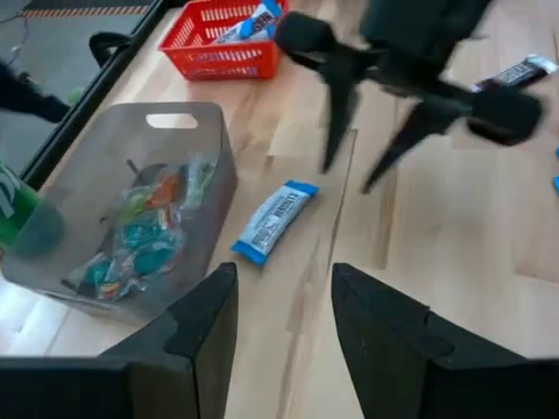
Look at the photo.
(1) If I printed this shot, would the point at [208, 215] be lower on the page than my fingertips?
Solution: No.
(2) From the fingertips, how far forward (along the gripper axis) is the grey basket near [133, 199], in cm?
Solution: 26.8 centimeters.
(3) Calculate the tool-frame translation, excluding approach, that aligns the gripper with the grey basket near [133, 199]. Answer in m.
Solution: 0.131 meters to the left / 0.063 meters down.
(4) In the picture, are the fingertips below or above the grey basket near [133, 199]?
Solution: Below.
